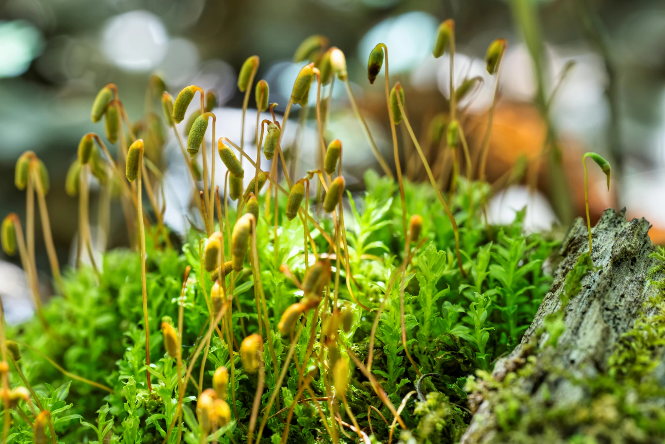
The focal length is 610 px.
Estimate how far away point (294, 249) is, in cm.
6.3
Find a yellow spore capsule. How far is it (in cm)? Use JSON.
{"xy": [240, 240], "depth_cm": 4.6}
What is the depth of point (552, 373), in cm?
4.2
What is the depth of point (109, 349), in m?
0.071
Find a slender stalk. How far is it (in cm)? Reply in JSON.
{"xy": [433, 184], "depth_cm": 5.9}
